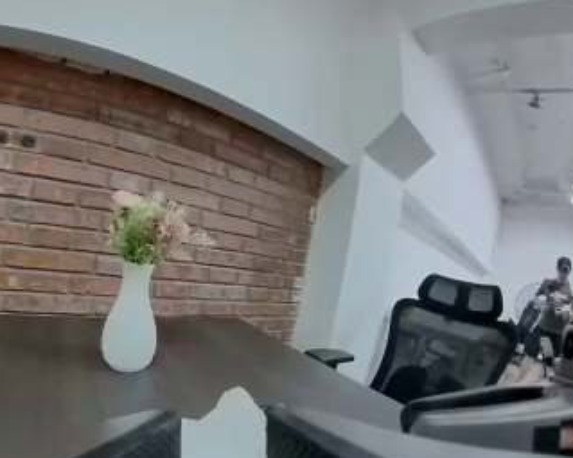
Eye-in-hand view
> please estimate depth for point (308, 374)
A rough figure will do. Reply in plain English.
Measured from the camera, point (308, 374) is 23 in away.
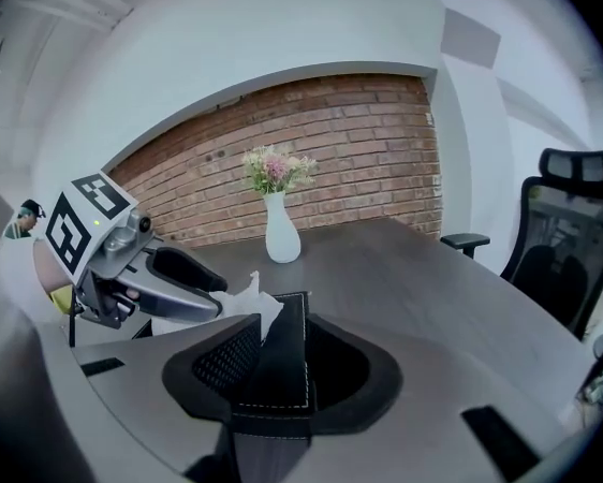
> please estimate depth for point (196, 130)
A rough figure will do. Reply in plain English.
Measured from the camera, point (196, 130) is 24 in away.
